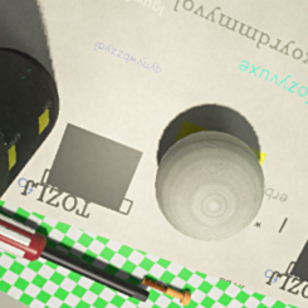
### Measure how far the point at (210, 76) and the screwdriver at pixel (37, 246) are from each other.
roughly 157 mm

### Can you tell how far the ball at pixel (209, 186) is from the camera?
roughly 308 mm

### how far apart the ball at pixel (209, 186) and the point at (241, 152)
roughly 30 mm

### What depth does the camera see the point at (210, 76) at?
roughly 356 mm

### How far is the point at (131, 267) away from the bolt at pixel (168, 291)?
roughly 31 mm

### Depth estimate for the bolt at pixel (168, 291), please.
roughly 394 mm

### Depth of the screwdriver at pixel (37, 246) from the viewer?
roughly 373 mm

